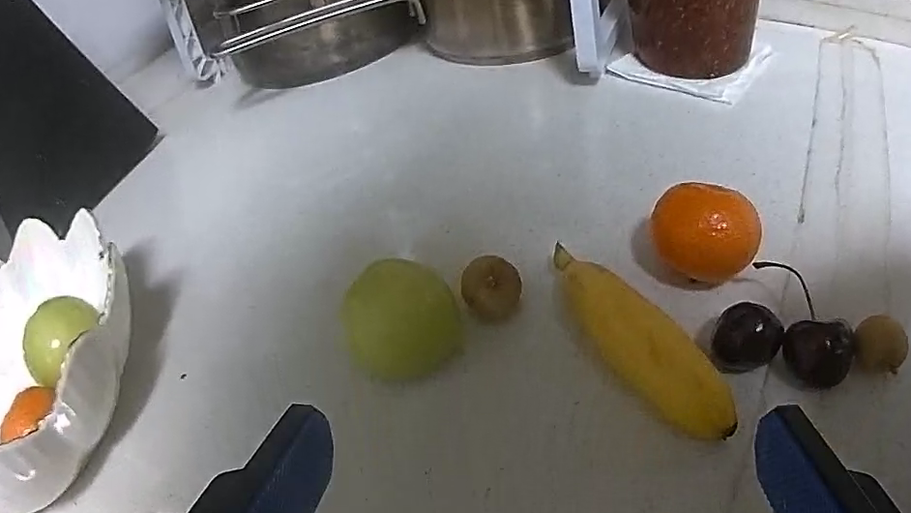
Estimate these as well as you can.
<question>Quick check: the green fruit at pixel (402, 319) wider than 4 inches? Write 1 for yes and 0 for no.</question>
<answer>0</answer>
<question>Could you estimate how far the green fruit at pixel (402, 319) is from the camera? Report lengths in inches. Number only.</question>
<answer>8.4</answer>
